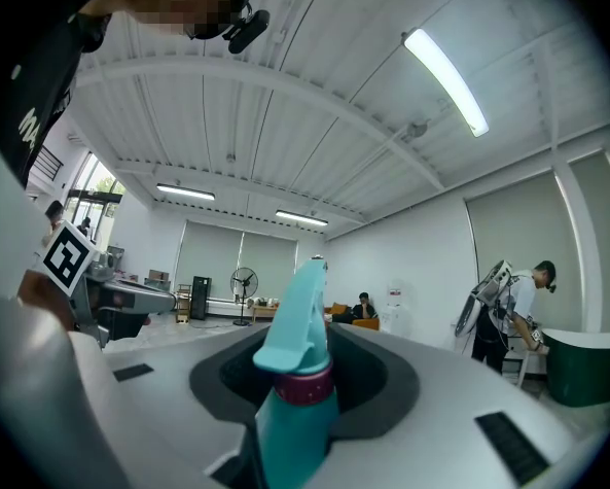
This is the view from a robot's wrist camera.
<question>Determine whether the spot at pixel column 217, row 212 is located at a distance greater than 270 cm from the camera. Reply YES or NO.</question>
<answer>YES</answer>
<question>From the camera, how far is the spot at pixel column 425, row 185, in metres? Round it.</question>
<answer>2.13</answer>
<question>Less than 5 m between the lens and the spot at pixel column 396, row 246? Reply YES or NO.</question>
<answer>YES</answer>
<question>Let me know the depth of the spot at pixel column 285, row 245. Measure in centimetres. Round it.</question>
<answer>484</answer>
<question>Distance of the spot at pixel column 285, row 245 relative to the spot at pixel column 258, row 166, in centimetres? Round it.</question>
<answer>288</answer>
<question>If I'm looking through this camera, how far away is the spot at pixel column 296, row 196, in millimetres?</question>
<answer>2932</answer>
